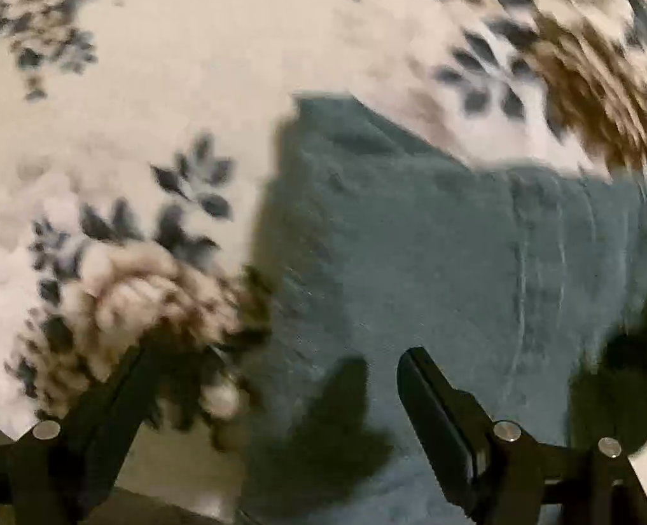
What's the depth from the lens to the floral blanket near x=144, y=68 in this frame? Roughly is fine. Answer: Estimated at 8 in.
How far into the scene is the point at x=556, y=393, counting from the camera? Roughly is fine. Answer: Estimated at 7 in.
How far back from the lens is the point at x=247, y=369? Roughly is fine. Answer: The camera is 8 in from the point at x=247, y=369.
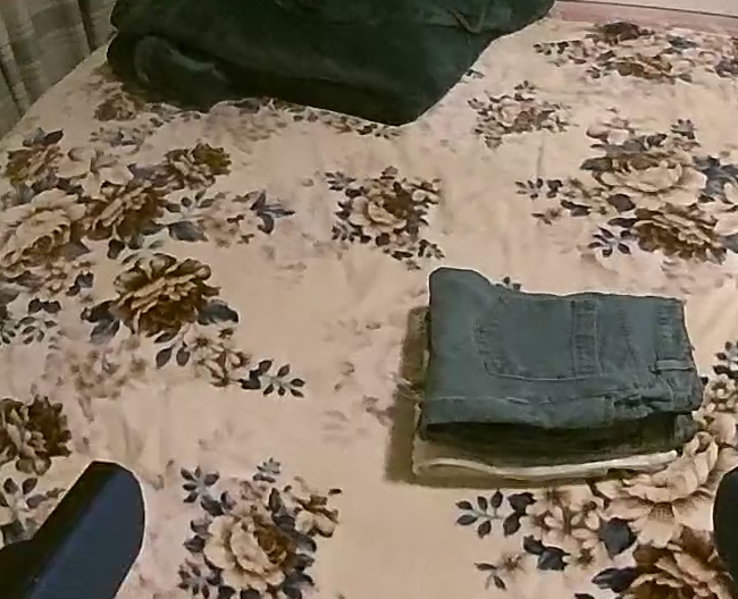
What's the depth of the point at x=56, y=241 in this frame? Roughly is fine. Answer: Estimated at 42 in.
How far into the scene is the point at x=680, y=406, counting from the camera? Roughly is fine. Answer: Estimated at 26 in.
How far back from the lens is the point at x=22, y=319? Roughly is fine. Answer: The camera is 38 in from the point at x=22, y=319.
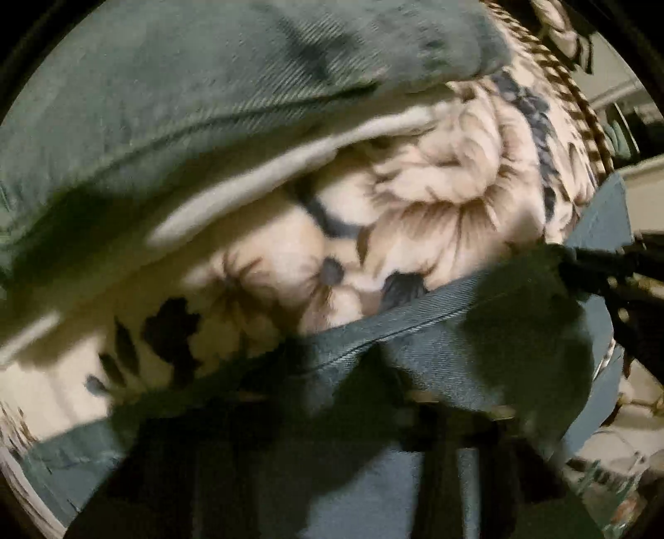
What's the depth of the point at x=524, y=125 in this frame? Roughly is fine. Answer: Estimated at 6 in.
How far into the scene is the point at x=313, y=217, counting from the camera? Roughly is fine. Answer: Estimated at 5 in.
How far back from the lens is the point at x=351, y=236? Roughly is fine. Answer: The camera is 5 in from the point at x=351, y=236.
